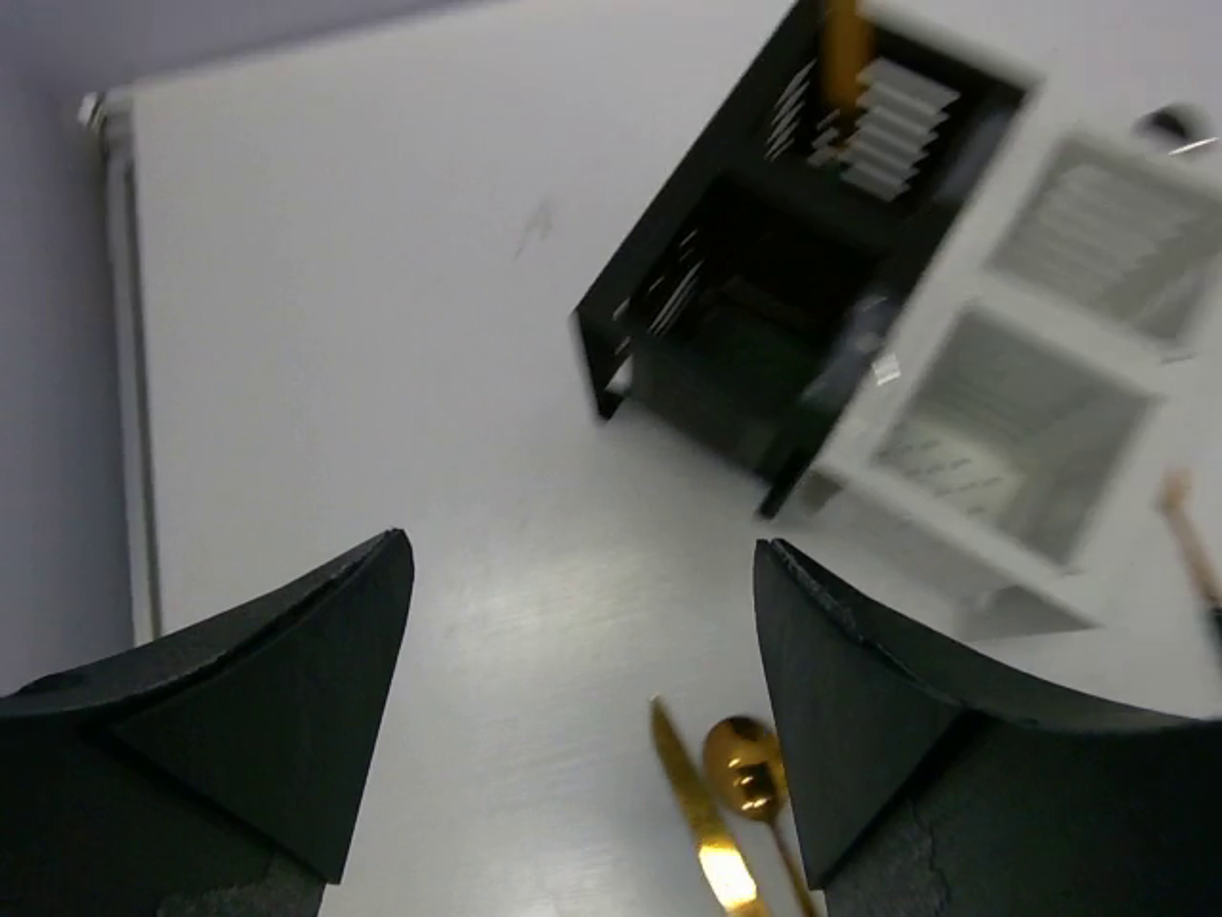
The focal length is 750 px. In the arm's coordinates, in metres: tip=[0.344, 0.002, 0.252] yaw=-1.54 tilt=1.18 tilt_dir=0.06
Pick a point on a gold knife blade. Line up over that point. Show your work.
Gold knife blade: at (722, 864)
Going straight down, the gripper lands at: (632, 640)
Offset right in the picture ≈ 0.043 m
Offset up in the picture ≈ -0.103 m
Picture right, in the arm's axes = (cos(yaw), sin(yaw)) = (cos(-1.54), sin(-1.54)) = (0.031, -1.000)
Picture up, in the arm's axes = (-sin(yaw), cos(yaw)) = (1.000, 0.031)
Move = offset right × picture right + offset up × picture up = 0.043 × (0.031, -1.000) + (-0.103) × (1.000, 0.031) = (-0.102, -0.046) m
Target = tip + move = (0.344, 0.002) + (-0.102, -0.046) = (0.242, -0.044) m
Length of the move = √((-0.102)² + (-0.046)²) = 0.112 m
Lined up before the move (within 0.02 m)? 0.112 ≥ 0.02, so no
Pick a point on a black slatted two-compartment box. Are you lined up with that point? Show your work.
Black slatted two-compartment box: at (749, 300)
Going straight down, the gripper lands at: (632, 640)
Offset right in the picture ≈ 0.061 m
Offset up in the picture ≈ 0.167 m
Picture right, in the arm's axes = (cos(yaw), sin(yaw)) = (cos(-1.54), sin(-1.54)) = (0.031, -1.000)
Picture up, in the arm's axes = (-sin(yaw), cos(yaw)) = (1.000, 0.031)
Move = offset right × picture right + offset up × picture up = 0.061 × (0.031, -1.000) + 0.167 × (1.000, 0.031) = (0.169, -0.056) m
Target = tip + move = (0.344, 0.002) + (0.169, -0.056) = (0.513, -0.054) m
Length of the move = √(0.169² + (-0.056)²) = 0.178 m
Lined up (within 0.02 m)? 0.178 ≥ 0.02, so no
